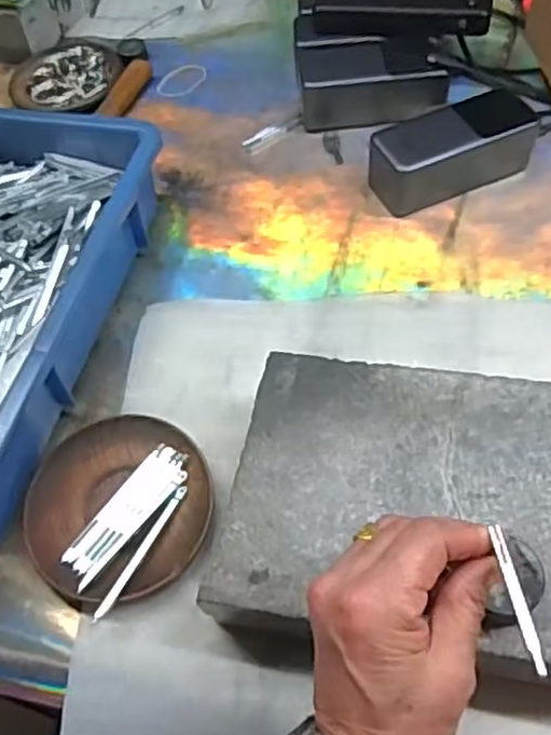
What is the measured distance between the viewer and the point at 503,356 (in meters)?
0.480

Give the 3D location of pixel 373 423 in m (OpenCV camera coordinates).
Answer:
(0.055, 0.031, 0.397)

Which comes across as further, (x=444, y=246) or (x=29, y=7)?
(x=29, y=7)

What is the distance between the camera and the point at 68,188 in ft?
1.795

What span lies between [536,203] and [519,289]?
91mm

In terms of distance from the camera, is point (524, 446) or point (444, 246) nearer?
point (524, 446)

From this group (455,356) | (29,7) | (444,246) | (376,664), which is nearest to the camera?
(376,664)

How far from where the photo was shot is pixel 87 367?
0.500 m

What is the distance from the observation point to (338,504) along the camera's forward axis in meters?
0.374

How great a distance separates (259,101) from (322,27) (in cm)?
8.7

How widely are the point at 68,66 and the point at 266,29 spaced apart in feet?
0.681

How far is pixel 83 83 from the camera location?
678mm

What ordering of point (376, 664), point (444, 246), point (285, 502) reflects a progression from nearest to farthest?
point (376, 664) → point (285, 502) → point (444, 246)

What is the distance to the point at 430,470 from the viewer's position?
14.96 inches

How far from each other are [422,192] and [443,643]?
361 millimetres

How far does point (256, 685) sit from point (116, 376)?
0.224m

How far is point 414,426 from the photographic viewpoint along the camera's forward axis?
39.4cm

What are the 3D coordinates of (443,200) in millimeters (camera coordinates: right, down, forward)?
(134, -133, 551)

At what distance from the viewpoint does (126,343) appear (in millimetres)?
507

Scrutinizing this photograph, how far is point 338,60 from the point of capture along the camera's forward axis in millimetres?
595

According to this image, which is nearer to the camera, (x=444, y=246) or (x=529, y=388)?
(x=529, y=388)

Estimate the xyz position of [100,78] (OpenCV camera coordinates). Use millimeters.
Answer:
(-173, -287, 678)

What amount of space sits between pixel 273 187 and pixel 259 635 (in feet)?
1.157
